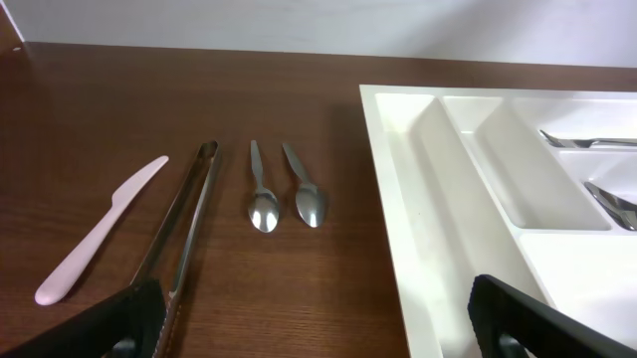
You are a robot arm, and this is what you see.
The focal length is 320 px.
- Which way is the pale plastic knife @ (54, 288) from the fingertips, left or right, and how far?
- 19.6 centimeters left.
- Along the approach direction, how far is the pale plastic knife @ (54, 288) past the fingertips?
- Around 10.5 centimeters.
